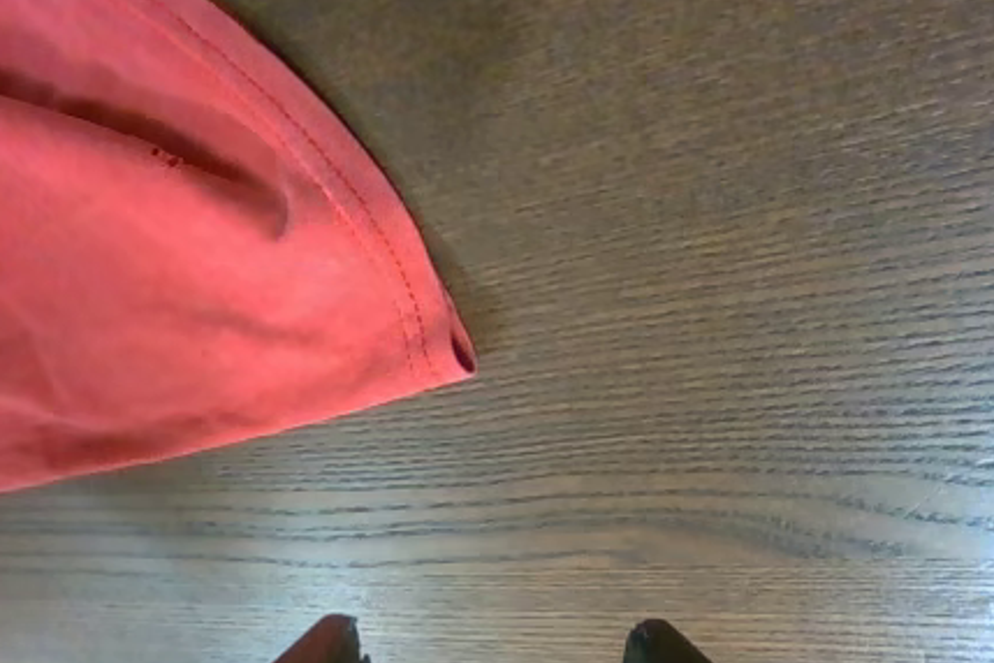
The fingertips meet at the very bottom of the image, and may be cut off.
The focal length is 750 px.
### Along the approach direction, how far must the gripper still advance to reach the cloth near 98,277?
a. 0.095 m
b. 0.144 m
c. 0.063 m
b.

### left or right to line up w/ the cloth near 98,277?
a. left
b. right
a.

